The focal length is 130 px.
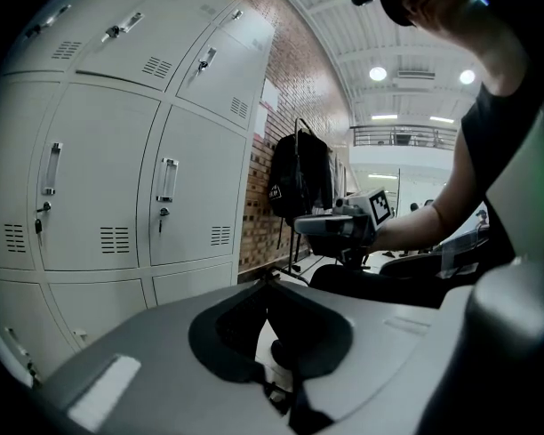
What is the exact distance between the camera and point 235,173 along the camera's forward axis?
42.6cm

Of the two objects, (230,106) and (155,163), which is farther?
(230,106)

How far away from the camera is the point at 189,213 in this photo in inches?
12.98

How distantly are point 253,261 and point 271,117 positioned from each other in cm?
134.8

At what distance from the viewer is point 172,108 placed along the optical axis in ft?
0.782

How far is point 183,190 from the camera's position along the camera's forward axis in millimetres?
310

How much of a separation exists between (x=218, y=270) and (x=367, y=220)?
17.58 inches

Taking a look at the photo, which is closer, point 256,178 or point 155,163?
point 155,163

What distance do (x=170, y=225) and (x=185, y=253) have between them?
0.092 metres

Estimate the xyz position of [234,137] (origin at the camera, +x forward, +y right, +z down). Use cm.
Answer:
(39.8, -12.5, -26.6)

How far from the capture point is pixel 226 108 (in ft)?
1.159

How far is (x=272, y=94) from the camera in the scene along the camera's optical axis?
1.025m

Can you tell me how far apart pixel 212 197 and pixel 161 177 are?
0.148 metres

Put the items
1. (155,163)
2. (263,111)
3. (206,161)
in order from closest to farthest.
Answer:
(155,163) < (206,161) < (263,111)

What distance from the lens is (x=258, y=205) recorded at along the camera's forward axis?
112.6 centimetres

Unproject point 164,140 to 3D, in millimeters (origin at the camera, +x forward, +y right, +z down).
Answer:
(249, -260, -189)

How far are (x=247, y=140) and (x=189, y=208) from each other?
308mm

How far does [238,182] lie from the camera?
44.2 centimetres

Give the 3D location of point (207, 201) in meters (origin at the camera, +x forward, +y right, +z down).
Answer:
(0.366, -0.187, -0.047)

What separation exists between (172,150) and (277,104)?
1309 millimetres

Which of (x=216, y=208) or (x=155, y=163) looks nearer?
(x=155, y=163)

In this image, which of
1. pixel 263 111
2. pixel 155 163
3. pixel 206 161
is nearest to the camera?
pixel 155 163

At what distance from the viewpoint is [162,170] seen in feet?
0.853
